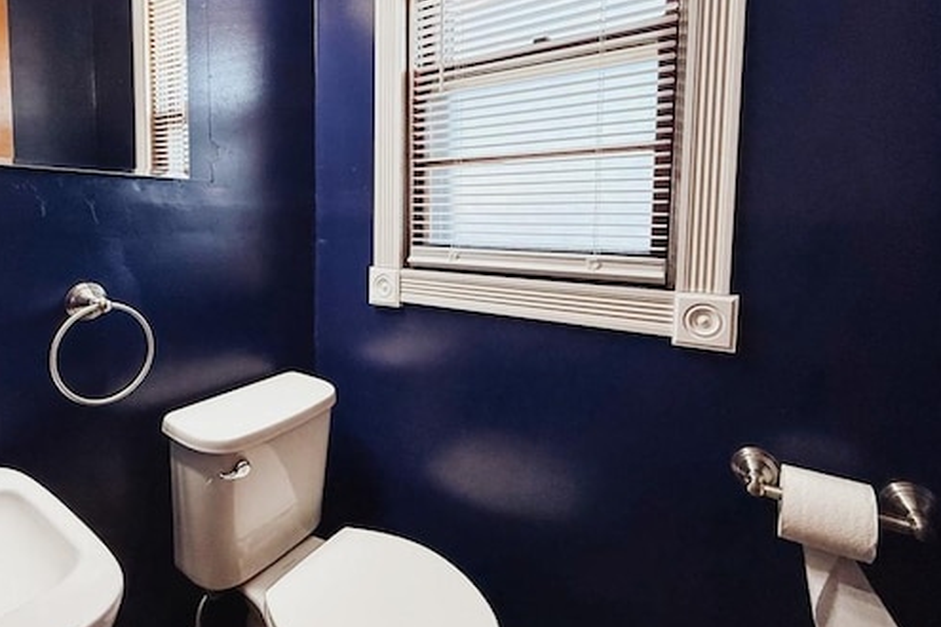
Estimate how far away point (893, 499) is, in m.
0.808
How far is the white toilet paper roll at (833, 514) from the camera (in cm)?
79.4
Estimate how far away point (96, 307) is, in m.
0.993
